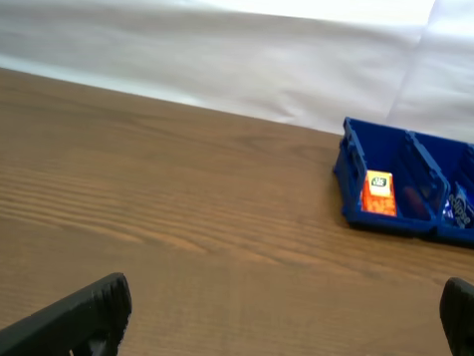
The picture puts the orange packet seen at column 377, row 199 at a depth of 38.5 cm.
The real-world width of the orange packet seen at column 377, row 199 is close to 3.9 cm.
